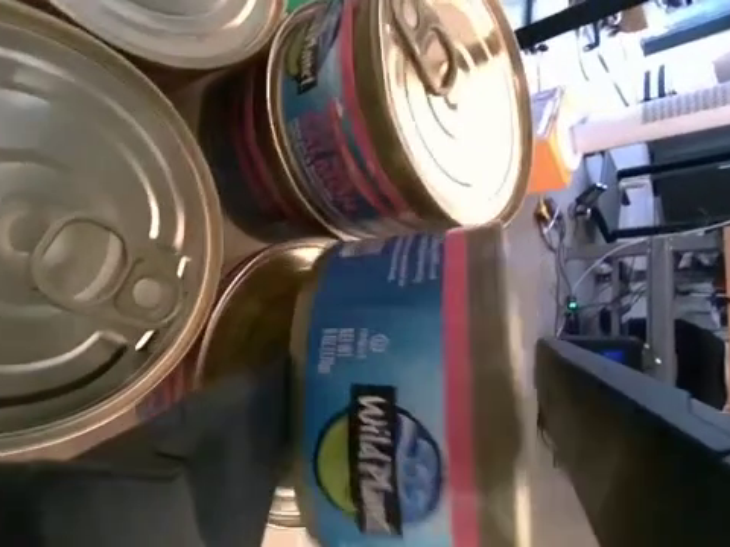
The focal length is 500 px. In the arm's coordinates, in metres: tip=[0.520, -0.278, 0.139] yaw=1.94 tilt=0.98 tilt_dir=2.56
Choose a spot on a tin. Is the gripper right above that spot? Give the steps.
Tin: at (390, 386)
Spot straight below the gripper: (273, 356)
Offset right in the image ~ -0.021 m, ignoring height (the point only appears right of the landing spot because of the viewpoint)
Offset up in the image ~ -0.005 m
Image right, in the arm's axes = (cos(yaw), sin(yaw)) = (cos(1.94), sin(1.94)) = (-0.361, 0.933)
Image up, in the arm's axes = (-sin(yaw), cos(yaw)) = (-0.933, -0.361)
Move = offset right * image right + offset up * image up = -0.021 * (-0.361, 0.933) + (-0.005) * (-0.933, -0.361) = (0.012, -0.018) m
Goal = tip + move = (0.520, -0.278) + (0.012, -0.018) = (0.532, -0.296) m
Distance to move = sqrt(0.012**2 + (-0.018)**2) = 0.022 m
Lined up (within 0.02 m)? 0.022 >= 0.02, so no
